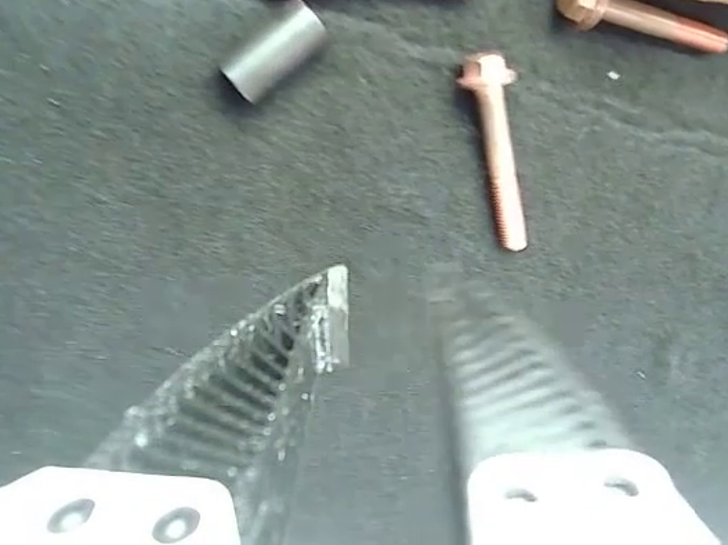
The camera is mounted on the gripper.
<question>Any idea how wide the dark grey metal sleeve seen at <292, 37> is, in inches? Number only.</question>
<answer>0.6</answer>
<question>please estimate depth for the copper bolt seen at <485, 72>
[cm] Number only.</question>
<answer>20.8</answer>
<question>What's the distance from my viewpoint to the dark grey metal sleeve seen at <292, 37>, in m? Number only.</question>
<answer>0.190</answer>
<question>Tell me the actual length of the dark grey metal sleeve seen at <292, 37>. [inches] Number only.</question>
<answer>1.3</answer>
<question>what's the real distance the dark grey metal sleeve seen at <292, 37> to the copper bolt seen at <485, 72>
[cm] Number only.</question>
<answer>6.4</answer>
